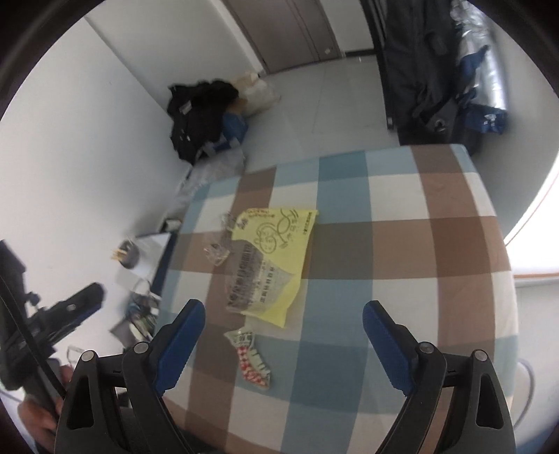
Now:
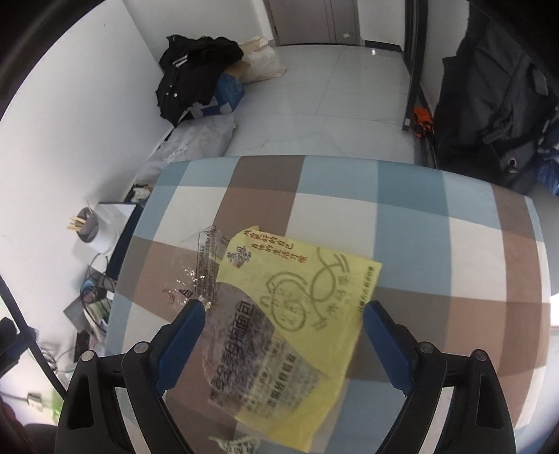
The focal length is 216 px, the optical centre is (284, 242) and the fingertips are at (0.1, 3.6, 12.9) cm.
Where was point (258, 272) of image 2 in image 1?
[251, 228]
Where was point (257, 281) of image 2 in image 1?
[252, 232]
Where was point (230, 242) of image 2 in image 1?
[237, 218]
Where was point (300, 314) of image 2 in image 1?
[273, 242]
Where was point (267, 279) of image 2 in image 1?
[256, 229]
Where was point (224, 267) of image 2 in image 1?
[235, 232]
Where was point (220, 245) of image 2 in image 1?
[233, 222]
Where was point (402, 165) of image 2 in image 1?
[338, 155]
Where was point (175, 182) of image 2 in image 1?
[202, 197]
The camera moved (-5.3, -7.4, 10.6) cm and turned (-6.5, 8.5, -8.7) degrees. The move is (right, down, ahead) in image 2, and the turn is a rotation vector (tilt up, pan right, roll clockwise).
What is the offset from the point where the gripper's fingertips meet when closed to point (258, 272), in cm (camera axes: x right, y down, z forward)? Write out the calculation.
In image 1: (251, 228)
Lens distortion: small
With the camera's turn undone = (251, 228) rotated by (6.5, -8.5, 8.7) degrees = (221, 195)
Shift in y = 195 - 272 = -77 px
Pixels from centre = 195 - 242 = -47 px
Depth = (focal length * move down - pixels from centre * move ahead) / shift = (216 * (-7.4) - (-47) * 10.6) / (-77) = (-1598.4 - (-498.2)) / (-77) = -1100.2 / (-77) = 14.3 cm
Right of the camera = (x - centre x) * depth / focal length = (258 - 284) * 14.3 / 216 = -1.7 cm
Down from the camera = (y - centre y) * depth / focal length = (272 - 242) * 14.3 / 216 = 2.0 cm
From the fingertips = (right, down, depth) - fingertips = (-1.7, 2.0, 14.3) - (0.1, 3.6, 12.9) = (-1.8, -1.6, 1.4) cm
Between the fingers? no
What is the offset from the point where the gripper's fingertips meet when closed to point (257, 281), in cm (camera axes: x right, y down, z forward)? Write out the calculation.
In image 1: (252, 232)
Lens distortion: small
With the camera's turn undone = (252, 232) rotated by (6.5, -8.5, 8.7) degrees = (222, 199)
Shift in y = 199 - 281 = -82 px
Pixels from centre = 199 - 242 = -43 px
Depth = (focal length * move down - pixels from centre * move ahead) / shift = (216 * (-7.4) - (-43) * 10.6) / (-82) = (-1598.4 - (-455.8)) / (-82) = -1142.6 / (-82) = 13.9 cm
Right of the camera = (x - centre x) * depth / focal length = (257 - 284) * 13.9 / 216 = -1.7 cm
Down from the camera = (y - centre y) * depth / focal length = (281 - 242) * 13.9 / 216 = 2.5 cm
From the fingertips = (right, down, depth) - fingertips = (-1.7, 2.5, 13.9) - (0.1, 3.6, 12.9) = (-1.8, -1.1, 1.0) cm
Between the fingers? maybe
